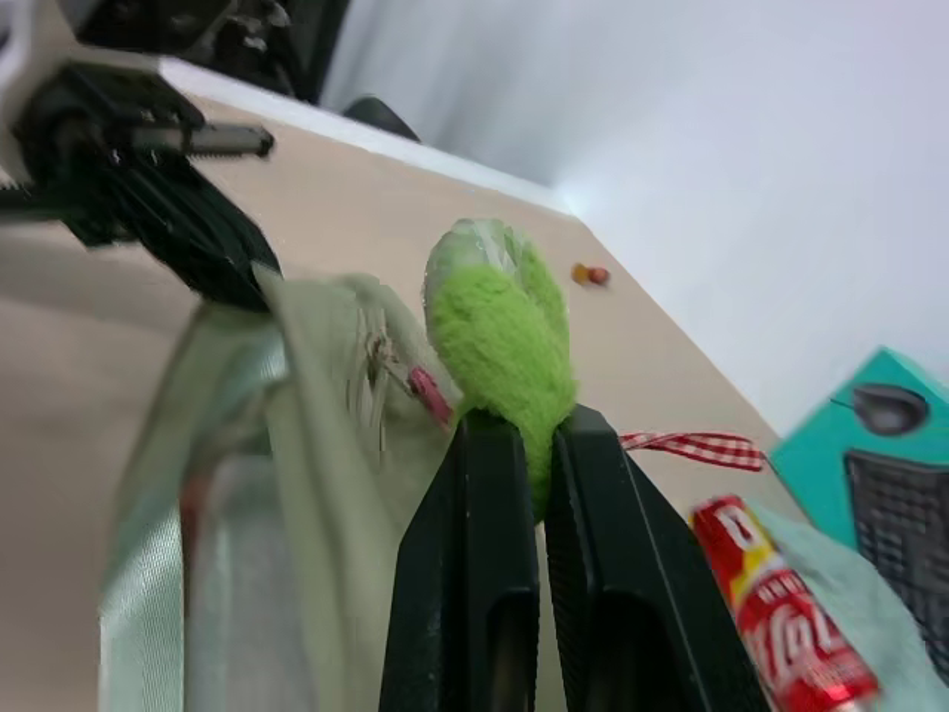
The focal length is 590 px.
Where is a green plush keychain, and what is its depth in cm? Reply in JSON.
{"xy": [496, 312], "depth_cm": 8.7}
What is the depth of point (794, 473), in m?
0.565
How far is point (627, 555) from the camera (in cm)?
6.4
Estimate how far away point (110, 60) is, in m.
0.200
